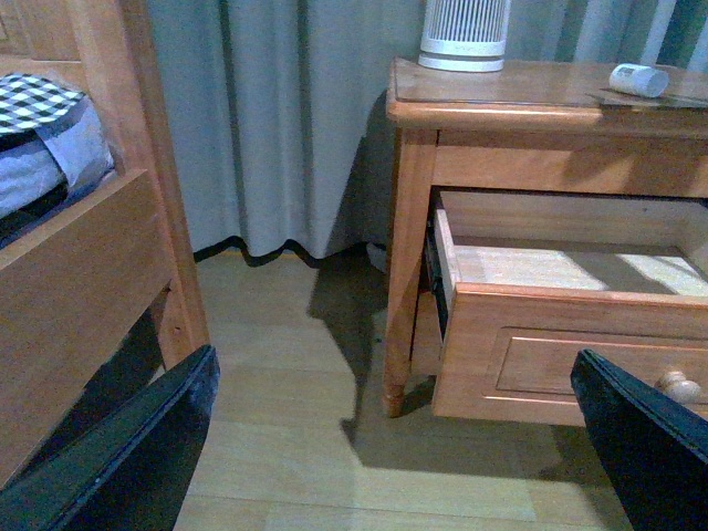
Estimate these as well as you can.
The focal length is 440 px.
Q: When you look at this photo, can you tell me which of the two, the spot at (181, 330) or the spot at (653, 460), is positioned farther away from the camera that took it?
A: The spot at (181, 330).
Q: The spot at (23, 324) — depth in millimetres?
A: 330 mm.
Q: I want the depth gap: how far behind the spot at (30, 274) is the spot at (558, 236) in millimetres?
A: 188 mm.
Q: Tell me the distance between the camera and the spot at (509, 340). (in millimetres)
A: 331 mm.
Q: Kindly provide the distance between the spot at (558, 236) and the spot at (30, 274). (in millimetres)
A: 528 mm.
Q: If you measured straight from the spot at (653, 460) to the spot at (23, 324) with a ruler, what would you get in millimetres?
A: 394 mm.
